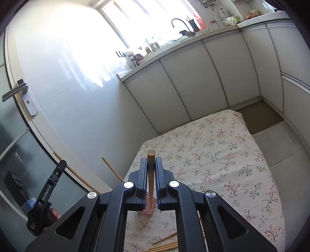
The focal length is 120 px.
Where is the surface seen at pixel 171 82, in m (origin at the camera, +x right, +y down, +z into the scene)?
(0.176, -0.415, 0.958)

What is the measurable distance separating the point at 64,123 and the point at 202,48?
1075 millimetres

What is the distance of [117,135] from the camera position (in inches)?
31.85

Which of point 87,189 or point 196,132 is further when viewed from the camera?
point 196,132

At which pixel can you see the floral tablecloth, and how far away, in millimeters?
(213, 155), 415 millimeters

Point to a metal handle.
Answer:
(15,91)

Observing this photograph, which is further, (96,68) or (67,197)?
(96,68)

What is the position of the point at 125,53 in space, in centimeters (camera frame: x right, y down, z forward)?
(-33.4, -101.3, 128.0)

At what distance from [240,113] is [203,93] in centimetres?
47.4

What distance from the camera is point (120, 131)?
0.849 meters

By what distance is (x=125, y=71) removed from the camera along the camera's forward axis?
3.767ft

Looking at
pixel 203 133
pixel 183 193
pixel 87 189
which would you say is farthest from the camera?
pixel 203 133

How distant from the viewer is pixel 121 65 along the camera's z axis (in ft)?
3.663

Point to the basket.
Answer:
[150,210]

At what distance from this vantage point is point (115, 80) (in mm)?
972

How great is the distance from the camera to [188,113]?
109.3cm

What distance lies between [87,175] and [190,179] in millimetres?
403

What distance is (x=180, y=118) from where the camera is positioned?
1.140 meters

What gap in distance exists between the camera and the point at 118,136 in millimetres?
822

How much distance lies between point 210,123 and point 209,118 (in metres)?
0.045
